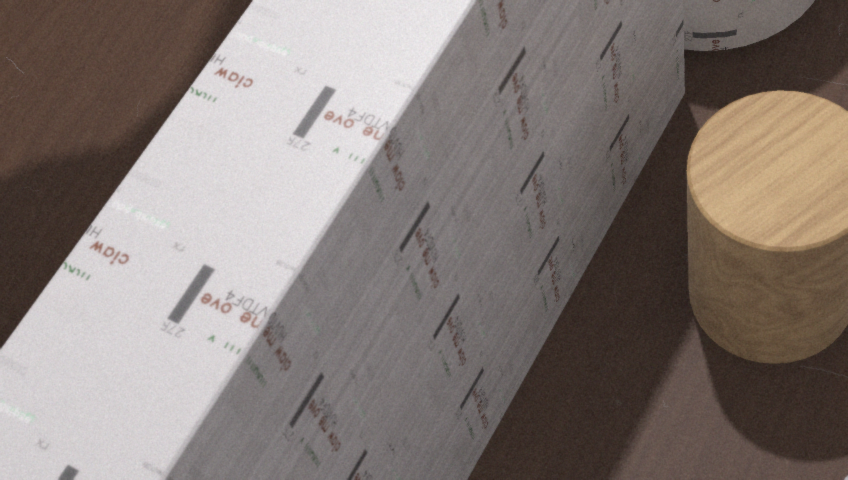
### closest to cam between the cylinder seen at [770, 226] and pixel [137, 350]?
Pixel [137, 350].

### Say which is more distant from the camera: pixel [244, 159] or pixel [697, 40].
Pixel [697, 40].

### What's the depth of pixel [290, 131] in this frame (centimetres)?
Approximately 32.1 centimetres.

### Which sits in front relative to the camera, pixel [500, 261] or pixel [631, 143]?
Pixel [500, 261].

